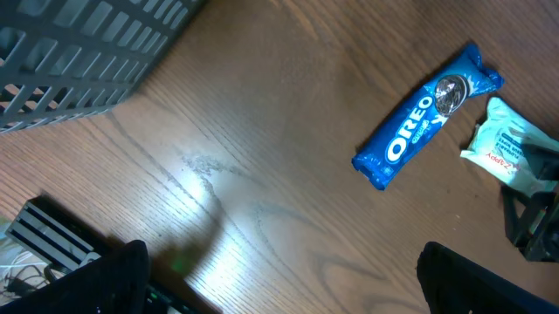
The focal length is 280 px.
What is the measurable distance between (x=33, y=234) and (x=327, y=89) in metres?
0.42

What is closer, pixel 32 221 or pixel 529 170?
pixel 529 170

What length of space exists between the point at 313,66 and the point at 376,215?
211 mm

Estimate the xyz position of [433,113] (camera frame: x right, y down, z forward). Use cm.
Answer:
(17.9, -5.1, 33.2)

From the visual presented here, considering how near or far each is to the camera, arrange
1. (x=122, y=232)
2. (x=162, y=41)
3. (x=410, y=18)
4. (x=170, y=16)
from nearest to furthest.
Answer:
(x=170, y=16) → (x=162, y=41) → (x=410, y=18) → (x=122, y=232)

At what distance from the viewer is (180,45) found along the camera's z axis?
347mm

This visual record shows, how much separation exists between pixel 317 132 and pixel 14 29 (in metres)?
0.29

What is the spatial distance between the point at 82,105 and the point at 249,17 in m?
0.21

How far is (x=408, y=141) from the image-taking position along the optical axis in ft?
1.10

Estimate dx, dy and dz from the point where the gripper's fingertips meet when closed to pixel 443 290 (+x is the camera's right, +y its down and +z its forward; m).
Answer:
(0.049, 0.006, -0.012)

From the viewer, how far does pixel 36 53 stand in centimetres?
16.7

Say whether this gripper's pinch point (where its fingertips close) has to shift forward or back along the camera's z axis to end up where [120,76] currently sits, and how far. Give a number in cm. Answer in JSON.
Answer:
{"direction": "forward", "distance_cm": 18.4}

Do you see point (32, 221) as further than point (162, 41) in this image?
Yes

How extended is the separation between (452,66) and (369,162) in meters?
0.15

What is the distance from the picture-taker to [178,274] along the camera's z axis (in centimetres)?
39.7

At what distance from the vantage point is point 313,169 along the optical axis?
371 millimetres

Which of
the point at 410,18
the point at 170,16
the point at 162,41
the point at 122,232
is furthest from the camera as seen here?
the point at 122,232

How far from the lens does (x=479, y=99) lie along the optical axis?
353mm

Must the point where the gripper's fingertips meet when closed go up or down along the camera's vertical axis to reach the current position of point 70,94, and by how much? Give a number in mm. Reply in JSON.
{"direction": "up", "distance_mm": 85}

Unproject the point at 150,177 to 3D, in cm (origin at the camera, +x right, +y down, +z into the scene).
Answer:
(-17.3, 2.7, 37.5)

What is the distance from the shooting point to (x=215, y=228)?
1.264 feet

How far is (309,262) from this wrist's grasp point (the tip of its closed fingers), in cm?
31.9

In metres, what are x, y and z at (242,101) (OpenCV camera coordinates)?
(-0.049, -0.070, 0.357)

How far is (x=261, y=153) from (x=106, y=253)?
0.25 meters

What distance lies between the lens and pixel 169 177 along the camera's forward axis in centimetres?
37.4

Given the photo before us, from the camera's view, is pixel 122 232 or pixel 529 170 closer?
pixel 529 170

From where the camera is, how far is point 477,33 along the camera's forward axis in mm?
341
